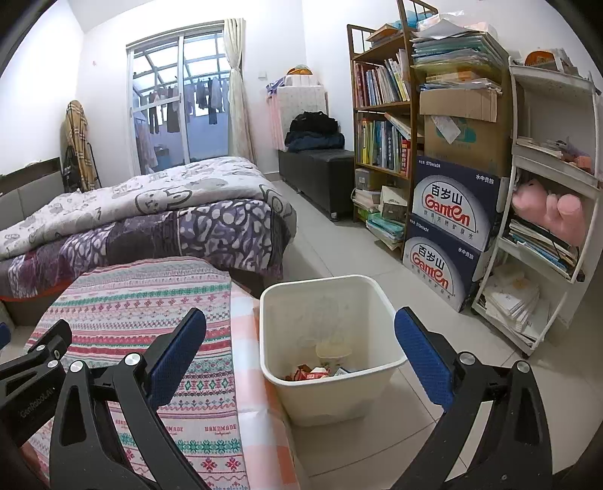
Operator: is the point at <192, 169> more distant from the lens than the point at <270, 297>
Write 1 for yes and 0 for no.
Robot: 1
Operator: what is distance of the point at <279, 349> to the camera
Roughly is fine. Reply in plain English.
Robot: The point at <279, 349> sits 0.49 m from the camera.
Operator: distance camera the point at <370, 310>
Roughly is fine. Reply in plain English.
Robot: The distance between the lens and the point at <370, 310> is 0.46 m.
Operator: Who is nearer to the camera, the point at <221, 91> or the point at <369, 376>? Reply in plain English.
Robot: Of the point at <221, 91> and the point at <369, 376>, the one in front from the camera's view is the point at <369, 376>.
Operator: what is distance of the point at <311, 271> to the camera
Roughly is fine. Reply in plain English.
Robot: From where the picture was taken, the point at <311, 271> is about 0.97 m away.
